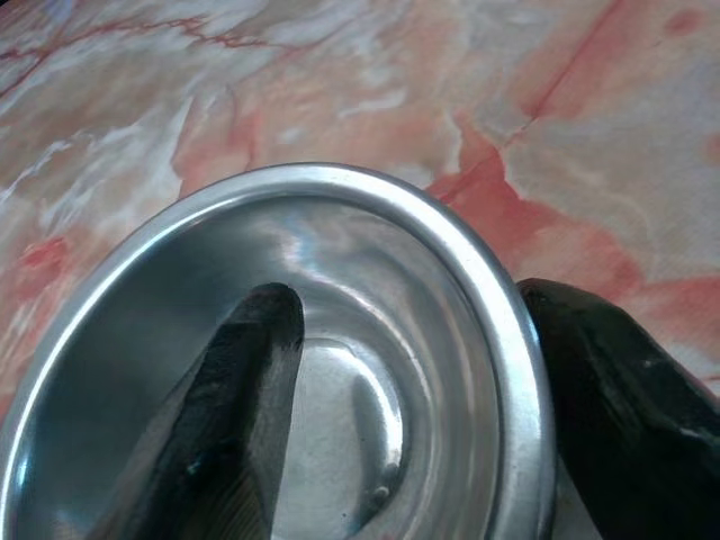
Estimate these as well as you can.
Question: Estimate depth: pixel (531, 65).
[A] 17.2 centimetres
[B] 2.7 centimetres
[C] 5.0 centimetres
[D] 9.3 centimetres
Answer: A

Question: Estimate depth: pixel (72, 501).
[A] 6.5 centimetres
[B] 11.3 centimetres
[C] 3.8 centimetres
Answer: B

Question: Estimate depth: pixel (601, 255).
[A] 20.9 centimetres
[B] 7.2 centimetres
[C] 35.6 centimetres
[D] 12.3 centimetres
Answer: D

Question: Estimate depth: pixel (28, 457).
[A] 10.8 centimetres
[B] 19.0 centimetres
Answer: A

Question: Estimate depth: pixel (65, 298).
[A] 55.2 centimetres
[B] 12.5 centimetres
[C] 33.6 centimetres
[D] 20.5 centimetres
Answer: D

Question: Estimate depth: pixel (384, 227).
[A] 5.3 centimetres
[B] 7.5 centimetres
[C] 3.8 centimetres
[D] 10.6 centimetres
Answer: D

